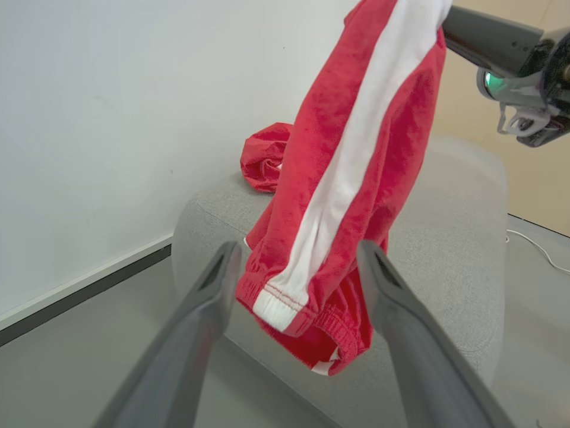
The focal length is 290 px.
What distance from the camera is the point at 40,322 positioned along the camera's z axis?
60.7 cm

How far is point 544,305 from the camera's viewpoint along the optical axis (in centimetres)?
92.3

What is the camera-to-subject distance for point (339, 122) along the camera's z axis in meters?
0.155

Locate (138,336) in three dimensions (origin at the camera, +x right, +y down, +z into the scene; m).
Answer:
(-0.323, 0.270, 0.627)

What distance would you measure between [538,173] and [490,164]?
0.653 m

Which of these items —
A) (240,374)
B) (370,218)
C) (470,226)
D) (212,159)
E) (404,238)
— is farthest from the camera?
(212,159)

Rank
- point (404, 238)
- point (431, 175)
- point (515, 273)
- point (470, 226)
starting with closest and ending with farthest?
point (404, 238), point (470, 226), point (431, 175), point (515, 273)

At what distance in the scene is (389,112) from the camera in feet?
0.475

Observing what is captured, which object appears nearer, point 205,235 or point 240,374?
point 205,235

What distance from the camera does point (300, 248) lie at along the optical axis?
157 millimetres

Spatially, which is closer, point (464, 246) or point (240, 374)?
point (464, 246)

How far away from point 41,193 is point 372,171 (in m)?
0.617

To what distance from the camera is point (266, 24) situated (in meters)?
0.798

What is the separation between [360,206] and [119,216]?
67.7 cm

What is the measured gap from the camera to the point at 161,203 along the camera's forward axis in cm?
76.2

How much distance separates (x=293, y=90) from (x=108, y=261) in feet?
2.547

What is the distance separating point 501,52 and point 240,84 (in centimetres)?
73.7

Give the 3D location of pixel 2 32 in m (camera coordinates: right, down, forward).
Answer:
(-0.400, -0.257, 0.402)

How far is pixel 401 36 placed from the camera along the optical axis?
14.4 cm

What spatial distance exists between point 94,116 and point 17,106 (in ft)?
0.387

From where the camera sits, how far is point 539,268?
3.618 feet

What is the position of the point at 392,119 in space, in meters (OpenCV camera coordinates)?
(0.056, -0.049, 0.152)

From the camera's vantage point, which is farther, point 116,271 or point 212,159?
point 212,159
